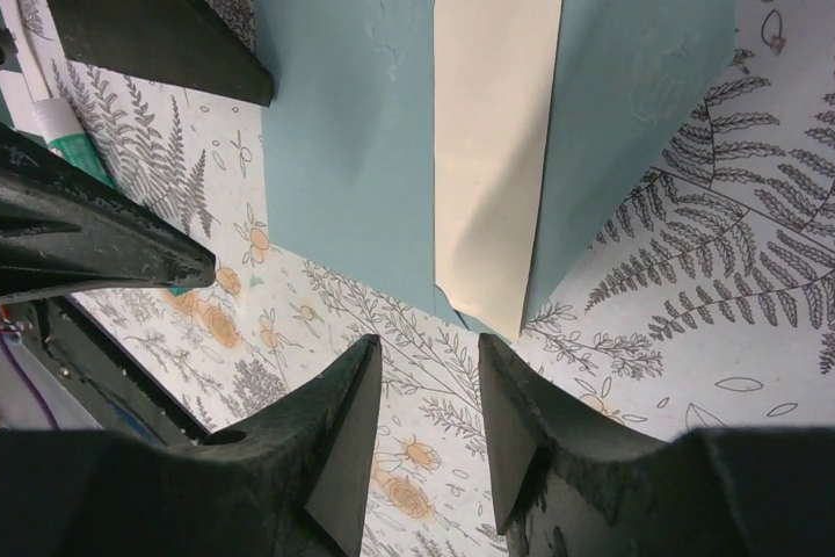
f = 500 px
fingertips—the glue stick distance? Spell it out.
Two hundred sixty millimetres
